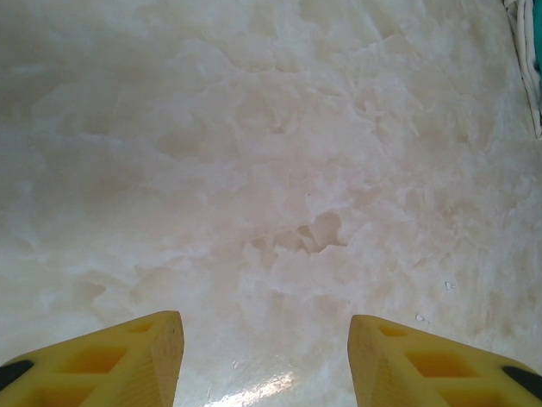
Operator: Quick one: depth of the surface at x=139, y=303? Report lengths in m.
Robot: 0.172m
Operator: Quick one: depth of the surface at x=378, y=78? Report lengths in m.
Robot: 0.288m
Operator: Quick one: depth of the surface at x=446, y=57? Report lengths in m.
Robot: 0.348m
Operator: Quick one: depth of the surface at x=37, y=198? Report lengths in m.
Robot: 0.152m
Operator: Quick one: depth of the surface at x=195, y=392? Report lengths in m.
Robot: 0.183m
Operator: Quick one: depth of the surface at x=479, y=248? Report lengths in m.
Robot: 0.350m
